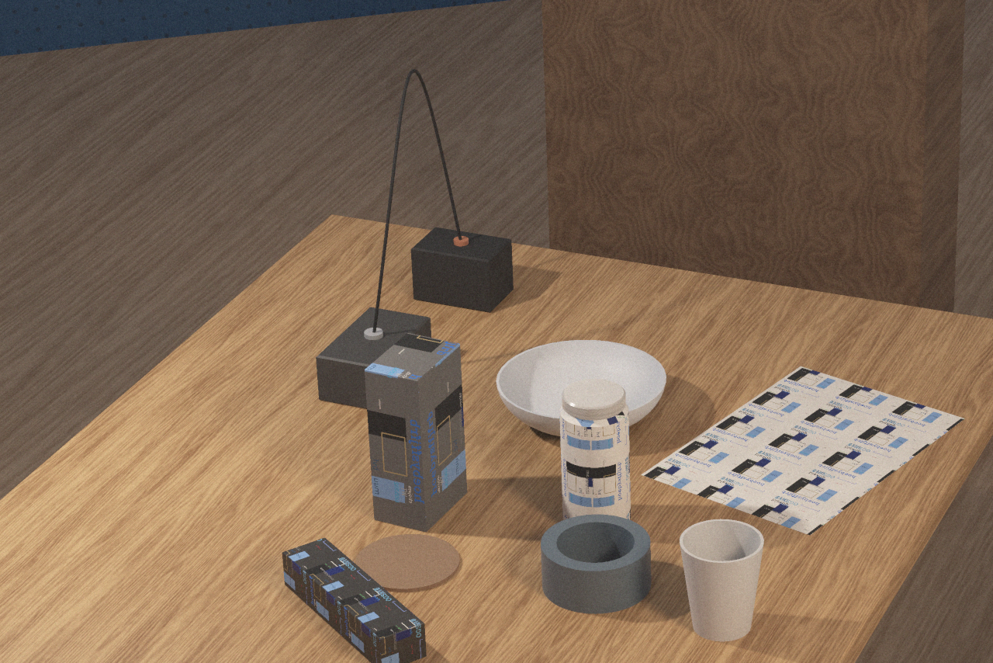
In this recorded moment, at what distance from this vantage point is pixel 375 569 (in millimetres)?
2889

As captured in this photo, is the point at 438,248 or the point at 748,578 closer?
the point at 748,578

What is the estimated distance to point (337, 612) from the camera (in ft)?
9.12

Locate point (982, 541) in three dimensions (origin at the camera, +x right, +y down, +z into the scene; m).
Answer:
(0.680, 0.294, 4.094)

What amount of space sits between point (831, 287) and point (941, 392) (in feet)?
3.44

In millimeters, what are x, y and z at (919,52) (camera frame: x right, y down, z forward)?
(579, -382, 4002)

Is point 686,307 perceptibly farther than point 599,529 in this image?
Yes

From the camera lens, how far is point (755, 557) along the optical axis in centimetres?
271.9

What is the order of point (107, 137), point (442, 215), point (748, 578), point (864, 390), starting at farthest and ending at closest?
point (107, 137) → point (442, 215) → point (864, 390) → point (748, 578)

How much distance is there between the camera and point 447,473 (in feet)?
9.75

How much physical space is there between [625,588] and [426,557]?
8.66 inches

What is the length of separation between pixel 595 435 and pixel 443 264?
56.5 centimetres

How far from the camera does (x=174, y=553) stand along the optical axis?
2938 mm

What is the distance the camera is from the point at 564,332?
3.34 m

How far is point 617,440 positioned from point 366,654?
342mm

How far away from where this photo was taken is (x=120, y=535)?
9.758 ft

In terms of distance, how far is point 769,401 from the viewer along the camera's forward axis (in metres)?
3.17
